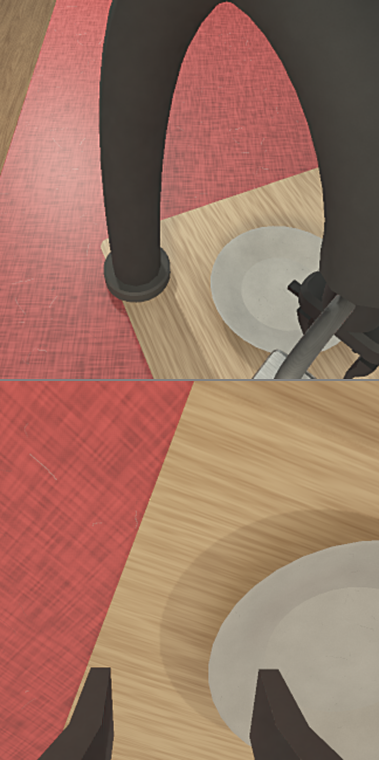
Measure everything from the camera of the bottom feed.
Exercise: find the lateral displacement from the fingertips to the plate. (Unit: cm) Round it. Digits only. Positive means right.
+14

Is the gripper going to be short of the plate even after moving 11 cm in the direction it points? Yes or no?
Yes

